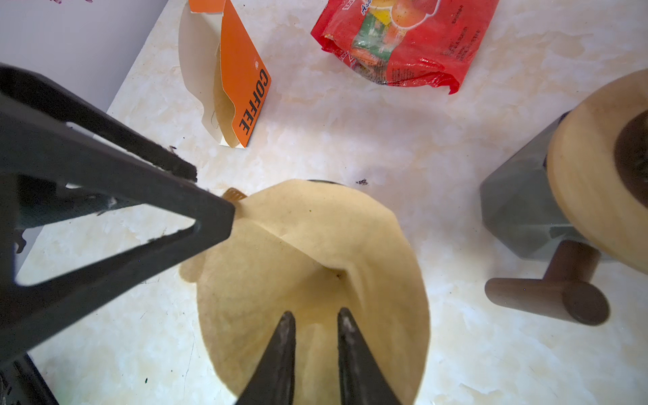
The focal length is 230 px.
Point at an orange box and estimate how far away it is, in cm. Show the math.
Location: (226, 76)
Edge pixels: (186, 87), (258, 55)
Size in the image = sqrt((258 - 186)**2 + (87 - 55)**2) = 79 px
Real size ~ 9.6 cm
Depth = focal length * real size / size in the image = 230 * 9.6 / 79 = 27.9 cm
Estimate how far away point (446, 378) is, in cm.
19.1
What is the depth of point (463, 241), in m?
0.21
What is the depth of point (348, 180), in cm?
26.1
